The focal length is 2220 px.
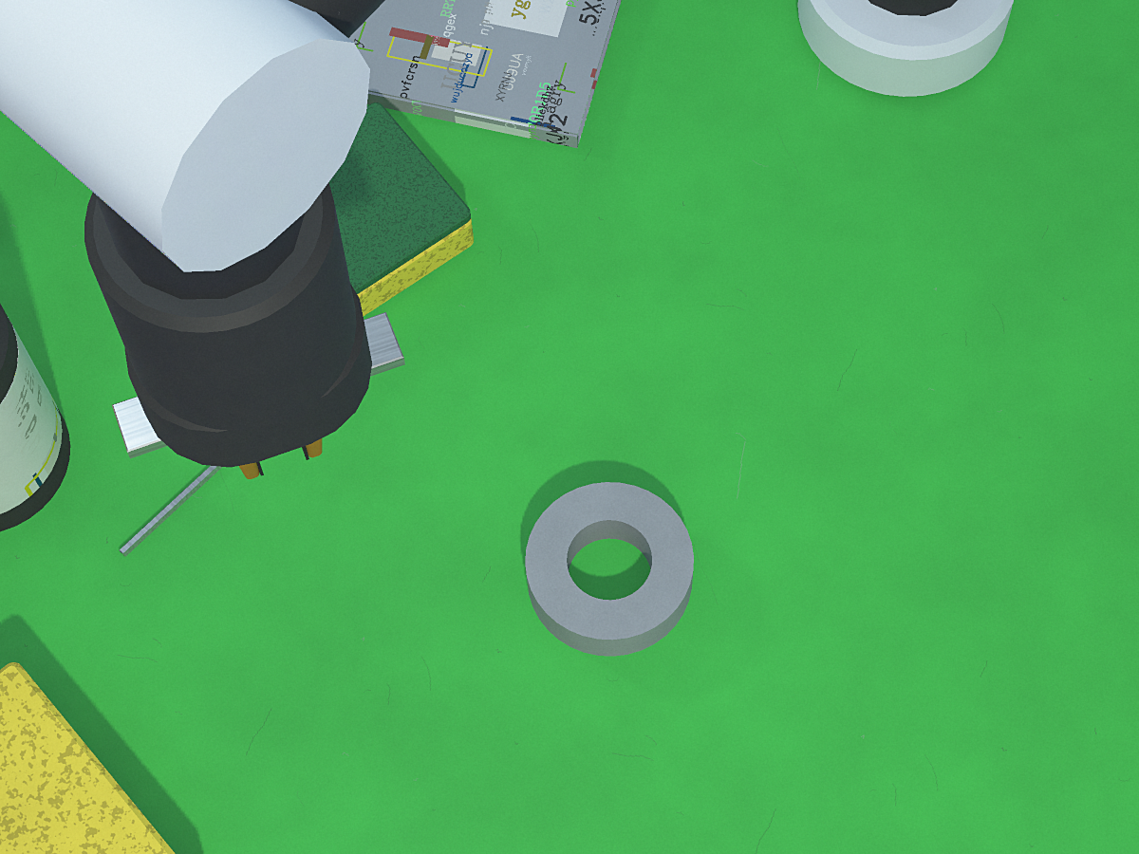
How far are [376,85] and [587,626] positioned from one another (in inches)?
10.19

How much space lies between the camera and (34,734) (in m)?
0.79

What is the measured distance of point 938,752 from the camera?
814 millimetres

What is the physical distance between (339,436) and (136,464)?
8.0 centimetres

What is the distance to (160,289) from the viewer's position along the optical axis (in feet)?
1.94

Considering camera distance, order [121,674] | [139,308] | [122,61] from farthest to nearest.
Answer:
1. [121,674]
2. [139,308]
3. [122,61]

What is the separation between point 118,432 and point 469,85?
0.675ft

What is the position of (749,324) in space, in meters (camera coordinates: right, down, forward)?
(0.072, -0.041, 0.889)

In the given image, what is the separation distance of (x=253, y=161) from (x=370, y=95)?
413mm

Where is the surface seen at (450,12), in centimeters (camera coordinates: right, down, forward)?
(-5.1, -17.6, 94.3)

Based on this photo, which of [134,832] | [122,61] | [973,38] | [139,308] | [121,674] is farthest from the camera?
[973,38]

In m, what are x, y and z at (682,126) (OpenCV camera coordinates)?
(0.048, -0.126, 0.928)

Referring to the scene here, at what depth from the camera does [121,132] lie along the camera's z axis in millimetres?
505

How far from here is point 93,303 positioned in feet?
2.95

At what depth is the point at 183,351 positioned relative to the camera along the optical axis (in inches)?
23.70

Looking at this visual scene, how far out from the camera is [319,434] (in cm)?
67.9

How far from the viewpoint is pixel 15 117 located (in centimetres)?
53.1

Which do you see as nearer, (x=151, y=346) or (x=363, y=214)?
(x=151, y=346)

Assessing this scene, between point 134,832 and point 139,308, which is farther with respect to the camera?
point 134,832

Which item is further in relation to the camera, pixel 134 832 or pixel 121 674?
pixel 121 674

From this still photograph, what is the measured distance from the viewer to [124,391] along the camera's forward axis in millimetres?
883

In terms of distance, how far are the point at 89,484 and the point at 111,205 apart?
0.36 metres

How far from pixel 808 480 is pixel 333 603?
0.19 m
